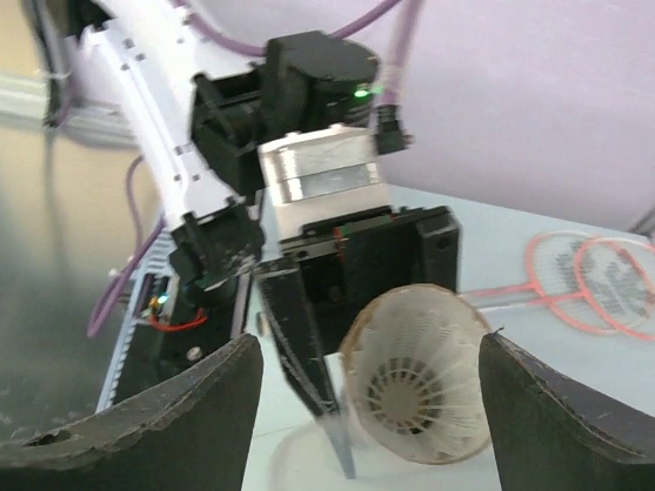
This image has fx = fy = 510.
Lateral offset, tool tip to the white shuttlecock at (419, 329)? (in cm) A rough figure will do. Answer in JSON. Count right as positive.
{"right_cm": 2}
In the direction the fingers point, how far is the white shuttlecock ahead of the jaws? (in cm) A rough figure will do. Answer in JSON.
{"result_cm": 3}
